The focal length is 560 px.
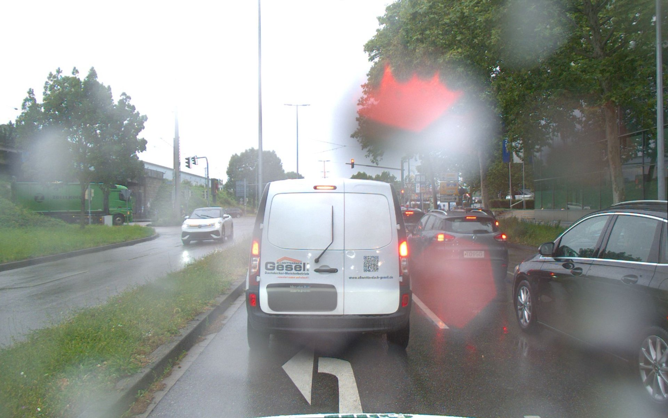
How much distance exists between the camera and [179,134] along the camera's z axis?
52553 millimetres

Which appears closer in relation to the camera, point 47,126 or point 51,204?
point 47,126

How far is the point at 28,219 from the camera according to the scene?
102 ft

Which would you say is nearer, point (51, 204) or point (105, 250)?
point (105, 250)

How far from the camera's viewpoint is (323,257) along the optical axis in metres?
5.53

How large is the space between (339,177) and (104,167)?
93.9ft

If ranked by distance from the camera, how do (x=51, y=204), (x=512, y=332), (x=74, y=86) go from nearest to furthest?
(x=512, y=332)
(x=74, y=86)
(x=51, y=204)

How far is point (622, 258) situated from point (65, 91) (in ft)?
106

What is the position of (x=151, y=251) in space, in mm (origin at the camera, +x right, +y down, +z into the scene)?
(-7223, 1685, 21570)

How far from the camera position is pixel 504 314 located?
11.4m

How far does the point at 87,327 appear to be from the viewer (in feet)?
19.3

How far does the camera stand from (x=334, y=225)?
5.56 metres

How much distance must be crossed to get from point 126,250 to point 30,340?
17.9 m

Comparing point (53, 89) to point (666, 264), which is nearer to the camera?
point (666, 264)

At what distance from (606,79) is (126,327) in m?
15.7

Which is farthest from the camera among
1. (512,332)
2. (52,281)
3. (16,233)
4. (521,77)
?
(16,233)

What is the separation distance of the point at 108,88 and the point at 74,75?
85.3 inches

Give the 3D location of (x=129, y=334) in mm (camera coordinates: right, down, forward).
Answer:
(-2085, 1222, 5593)

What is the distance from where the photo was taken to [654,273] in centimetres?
453

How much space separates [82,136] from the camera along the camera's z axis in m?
30.8

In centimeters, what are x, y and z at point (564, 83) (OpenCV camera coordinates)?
(774, -398, 1932)

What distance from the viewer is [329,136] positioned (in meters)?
5.61

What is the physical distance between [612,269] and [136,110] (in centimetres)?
3097
